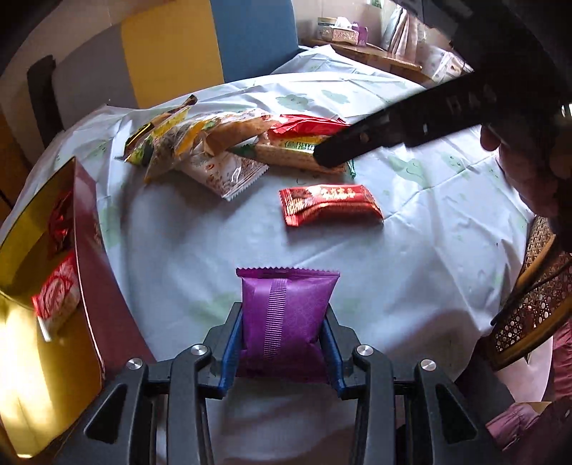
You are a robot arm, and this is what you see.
Determine whether the spot at pixel (138, 214) is positioned farther from the camera than the spot at pixel (271, 391). Reply YES or NO.
=> YES
Determine whether the spot at pixel (288, 256) is positioned farther from the camera than the spot at pixel (316, 400). Reply YES or NO.
=> YES
Determine whether the spot at pixel (151, 259) is positioned farther from the camera than the spot at pixel (438, 358). Reply YES or NO.
=> YES
Distance of the spot at pixel (251, 209) from the lens, in millimeters? Just the number.
=> 169
What is the direct line distance between the spot at pixel (271, 391) and the spot at pixel (251, 209), in millimeters? Just the number.
=> 129
